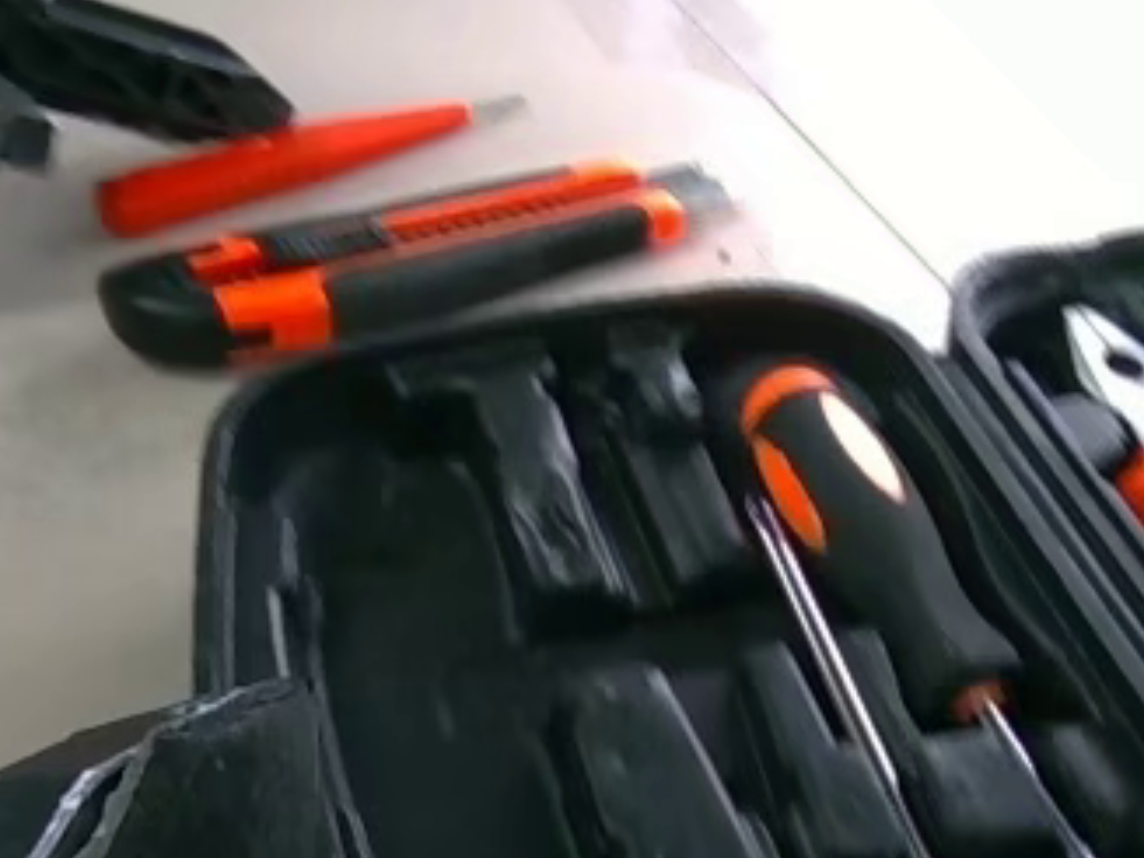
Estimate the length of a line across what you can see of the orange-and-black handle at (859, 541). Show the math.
Actual span ≈ 2.3 cm
Opposite edges: (816, 568), (923, 502)
Apparent span = √((923 − 816)² + (568 − 502)²) = 126 px
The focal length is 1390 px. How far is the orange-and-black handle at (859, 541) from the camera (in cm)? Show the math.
Distance = focal length × actual span / apparent span = 1390 × 2.3 / 126 = 25.4 cm
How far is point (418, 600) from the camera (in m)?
0.246
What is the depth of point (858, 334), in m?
0.278
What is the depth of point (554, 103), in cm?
39.9
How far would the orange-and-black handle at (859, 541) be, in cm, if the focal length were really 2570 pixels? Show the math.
Distance = focal length × actual span / apparent span = 2570 × 2.3 / 126 = 46.9 cm
